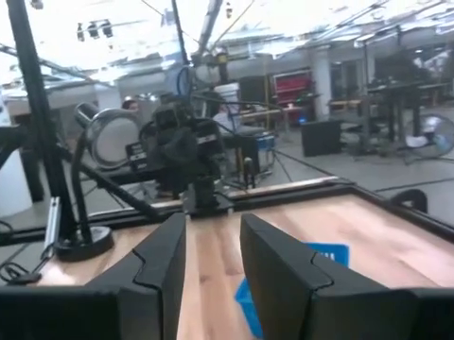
What's the planar correction from the current tool axis to the blue basket at pixel (338, 250), in cm? Answer: Slide 20.0 cm right and 19.4 cm down.
In the direction the gripper is pointing, how far off is the blue basket at pixel (338, 250), in cm? Answer: The blue basket at pixel (338, 250): 26.1 cm.
